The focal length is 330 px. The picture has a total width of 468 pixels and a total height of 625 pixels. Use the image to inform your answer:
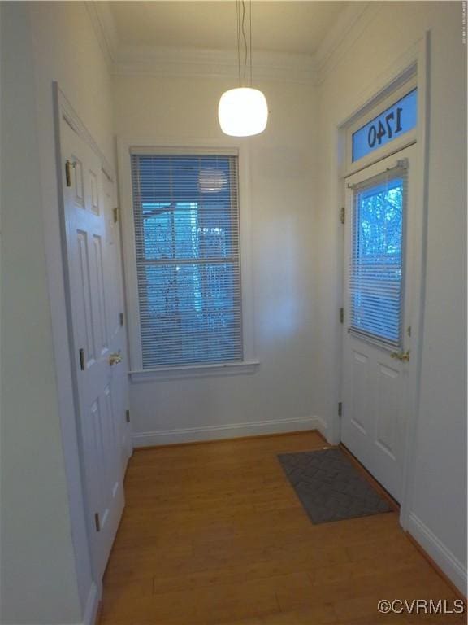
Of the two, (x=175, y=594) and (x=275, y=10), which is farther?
(x=275, y=10)

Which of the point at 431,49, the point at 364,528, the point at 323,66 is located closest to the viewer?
the point at 431,49

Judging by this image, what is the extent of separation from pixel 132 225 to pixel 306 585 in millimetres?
2441

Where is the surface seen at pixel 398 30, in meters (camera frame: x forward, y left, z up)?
(1.67, -0.84, 1.44)

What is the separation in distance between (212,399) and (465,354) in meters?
1.91

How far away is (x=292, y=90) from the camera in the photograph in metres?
2.57

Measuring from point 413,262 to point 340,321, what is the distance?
936mm

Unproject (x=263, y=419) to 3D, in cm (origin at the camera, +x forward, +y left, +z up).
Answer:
(285, -26, -94)

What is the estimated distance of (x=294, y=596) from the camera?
4.75 ft

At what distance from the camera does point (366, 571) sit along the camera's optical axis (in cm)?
156

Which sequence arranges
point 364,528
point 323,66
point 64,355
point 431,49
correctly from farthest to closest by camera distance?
point 323,66 > point 364,528 > point 431,49 > point 64,355

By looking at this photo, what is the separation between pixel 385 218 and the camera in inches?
77.9

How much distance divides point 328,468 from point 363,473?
0.78 ft

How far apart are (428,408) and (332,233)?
1.40 metres

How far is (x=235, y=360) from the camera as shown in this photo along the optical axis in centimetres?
277

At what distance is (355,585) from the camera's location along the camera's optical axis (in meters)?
1.49

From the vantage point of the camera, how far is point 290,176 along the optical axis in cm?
264

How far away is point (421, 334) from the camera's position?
1.61 m

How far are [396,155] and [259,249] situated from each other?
3.78 feet

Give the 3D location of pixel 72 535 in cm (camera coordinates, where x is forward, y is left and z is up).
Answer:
(120, 59, -82)

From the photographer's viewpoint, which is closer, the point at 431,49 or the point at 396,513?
the point at 431,49

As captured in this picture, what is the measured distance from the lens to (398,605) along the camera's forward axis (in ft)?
4.61

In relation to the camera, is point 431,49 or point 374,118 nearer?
point 431,49
